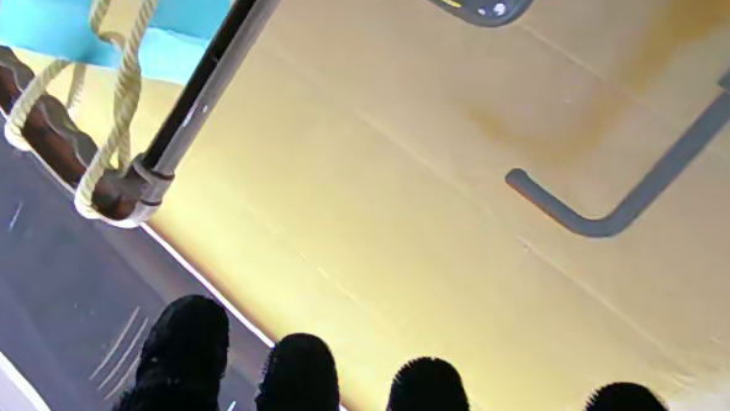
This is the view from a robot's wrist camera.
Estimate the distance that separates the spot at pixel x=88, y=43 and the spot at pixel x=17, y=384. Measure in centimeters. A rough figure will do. roughly 46 cm
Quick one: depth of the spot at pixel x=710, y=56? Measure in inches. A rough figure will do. roughly 14 in
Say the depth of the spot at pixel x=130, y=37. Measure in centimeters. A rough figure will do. roughly 19 cm
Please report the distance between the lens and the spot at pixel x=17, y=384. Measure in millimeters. roughly 555 mm
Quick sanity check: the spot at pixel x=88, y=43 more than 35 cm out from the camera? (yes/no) no
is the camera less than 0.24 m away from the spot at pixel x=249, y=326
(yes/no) no
